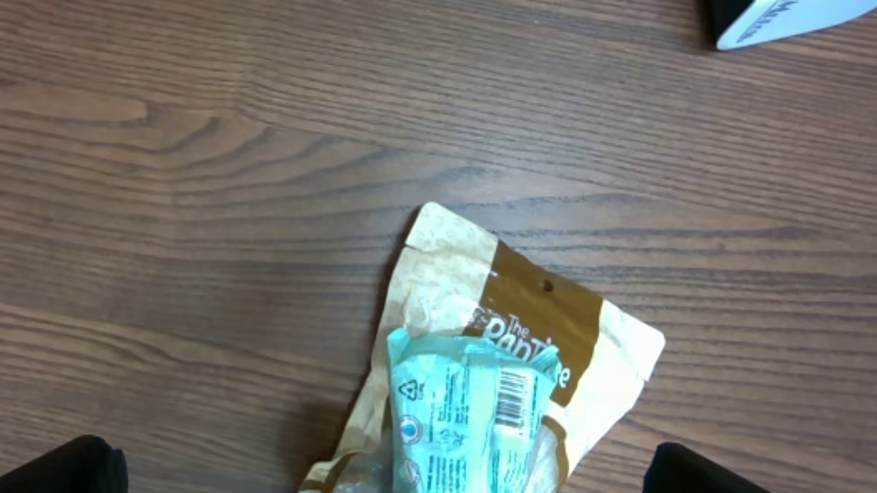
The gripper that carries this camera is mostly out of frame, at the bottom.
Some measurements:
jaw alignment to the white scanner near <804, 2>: 202 millimetres right, 78 millimetres up.
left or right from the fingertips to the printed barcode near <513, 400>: Right.
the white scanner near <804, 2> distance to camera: 250 millimetres.
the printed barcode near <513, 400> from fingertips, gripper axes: 63 millimetres right, 84 millimetres down, 123 millimetres forward.
